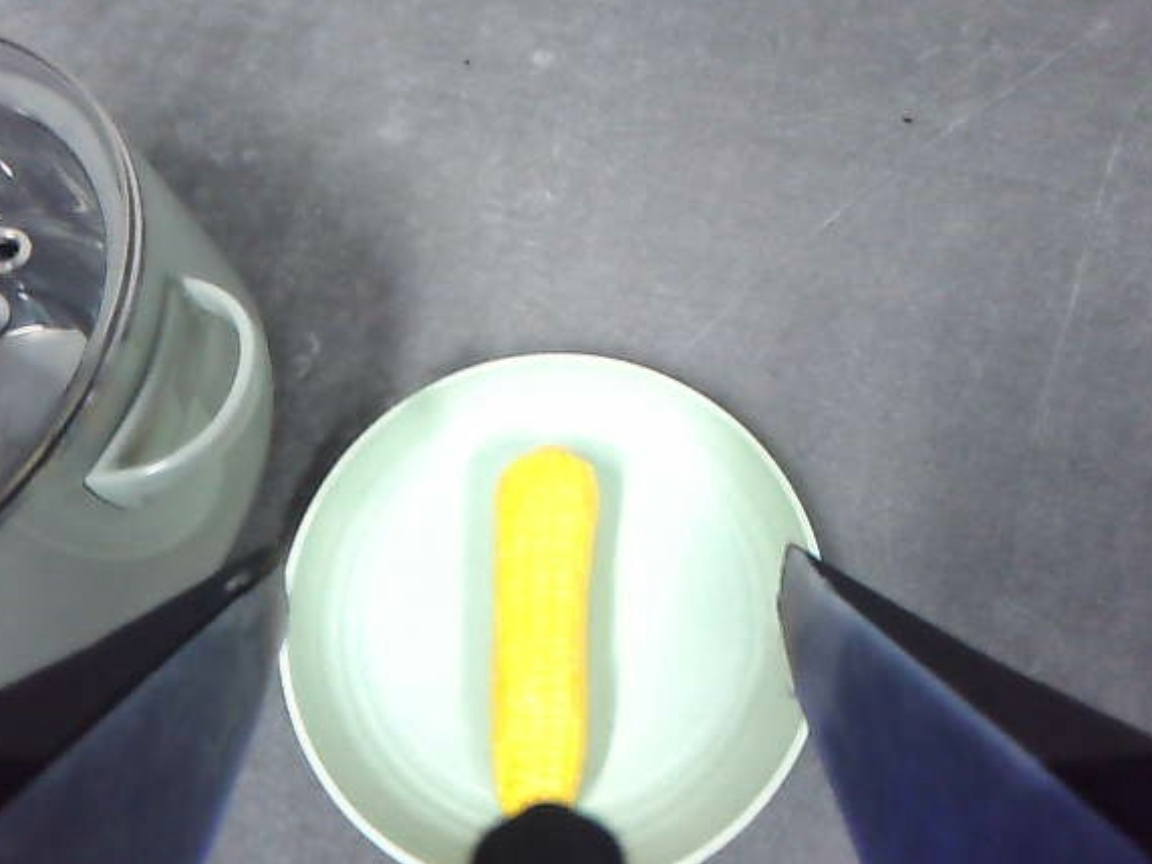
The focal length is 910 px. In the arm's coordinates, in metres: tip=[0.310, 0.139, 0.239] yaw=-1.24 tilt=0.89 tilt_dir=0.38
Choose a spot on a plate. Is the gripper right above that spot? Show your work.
Plate: at (377, 579)
Where the gripper would land: (561, 762)
Offset right in the picture ~ -0.074 m
Offset up in the picture ~ 0.072 m
Picture right, in the arm's axes = (cos(yaw), sin(yaw)) = (cos(-1.24), sin(-1.24)) = (0.325, -0.946)
Picture up, in the arm's axes = (-sin(yaw), cos(yaw)) = (0.946, 0.325)
Move = offset right * picture right + offset up * picture up = -0.074 * (0.325, -0.946) + 0.072 * (0.946, 0.325) = (0.044, 0.093) m
Target = tip + move = (0.310, 0.139) + (0.044, 0.093) = (0.354, 0.232) m
Length of the move = sqrt(0.044**2 + 0.093**2) = 0.103 m
Lined up (within 0.02 m)? 0.103 >= 0.02, so no
